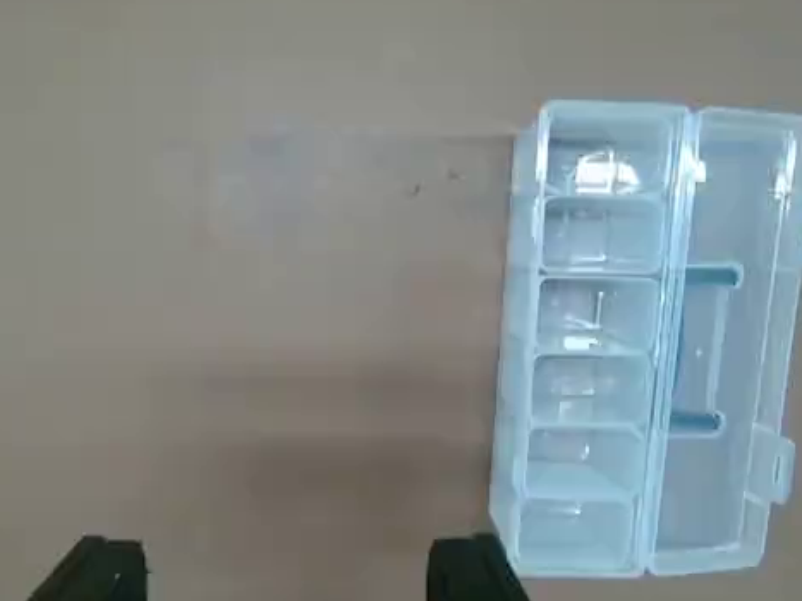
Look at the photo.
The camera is 22.7 inches above the table.
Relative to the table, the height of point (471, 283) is 0.0 inches.
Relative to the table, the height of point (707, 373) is 2.6 inches.
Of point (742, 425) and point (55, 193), point (55, 193) is lower.
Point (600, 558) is 2.6 inches above the table.
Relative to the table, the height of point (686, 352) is 2.7 inches.
